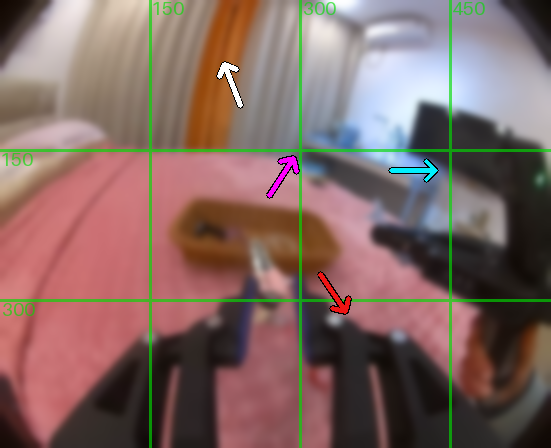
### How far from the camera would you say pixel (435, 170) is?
around 4.5 ft

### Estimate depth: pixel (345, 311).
around 1.0 ft

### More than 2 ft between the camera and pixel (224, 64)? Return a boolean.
true

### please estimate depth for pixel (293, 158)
around 7.6 ft

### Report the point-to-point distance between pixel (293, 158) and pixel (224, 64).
around 4.3 ft

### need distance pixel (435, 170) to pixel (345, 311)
around 5.8 ft

